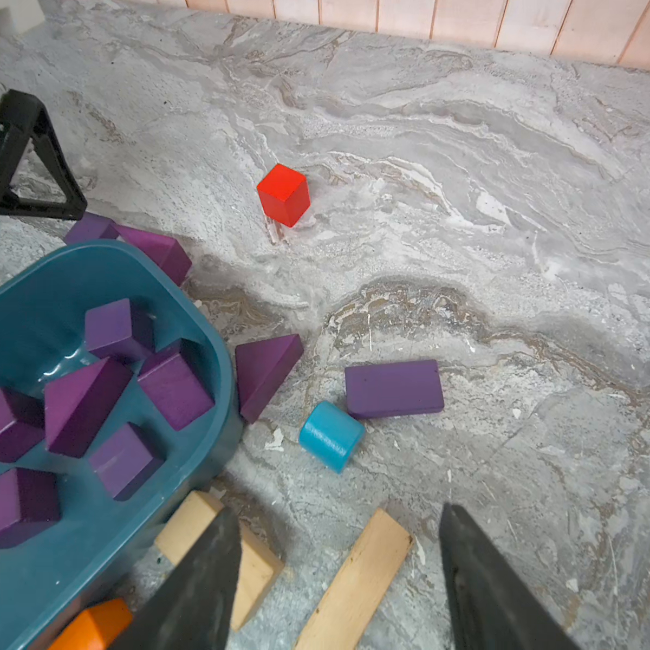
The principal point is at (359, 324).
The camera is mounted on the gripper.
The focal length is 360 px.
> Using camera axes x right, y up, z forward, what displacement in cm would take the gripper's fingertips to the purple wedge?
[-5.1, 2.1, 13.2]
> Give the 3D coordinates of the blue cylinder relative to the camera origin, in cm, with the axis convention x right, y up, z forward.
[-0.8, -6.2, 20.7]
